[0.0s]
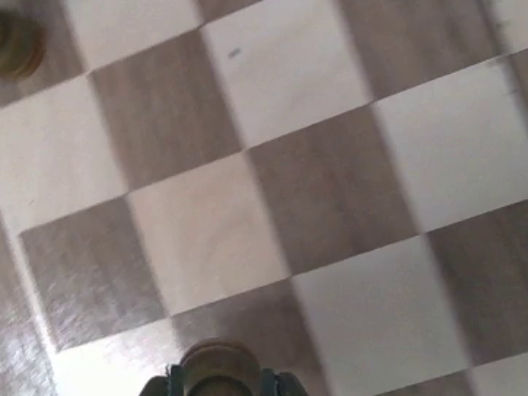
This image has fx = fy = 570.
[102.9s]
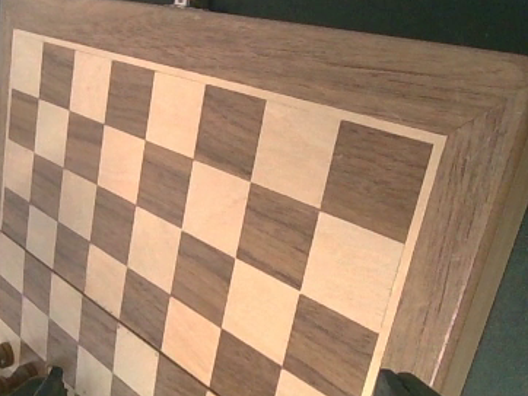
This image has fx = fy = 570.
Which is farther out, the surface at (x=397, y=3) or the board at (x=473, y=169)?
surface at (x=397, y=3)
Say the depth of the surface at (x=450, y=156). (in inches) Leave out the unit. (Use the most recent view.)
6.3
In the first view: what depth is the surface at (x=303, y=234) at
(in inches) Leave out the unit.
5.1
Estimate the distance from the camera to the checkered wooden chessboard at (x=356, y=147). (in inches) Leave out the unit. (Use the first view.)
5.1
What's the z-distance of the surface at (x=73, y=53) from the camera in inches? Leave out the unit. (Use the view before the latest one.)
5.3
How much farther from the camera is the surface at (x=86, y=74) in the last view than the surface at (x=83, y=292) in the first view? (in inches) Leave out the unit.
5.2
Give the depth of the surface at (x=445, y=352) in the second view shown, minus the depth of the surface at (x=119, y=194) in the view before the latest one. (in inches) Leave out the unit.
1.3
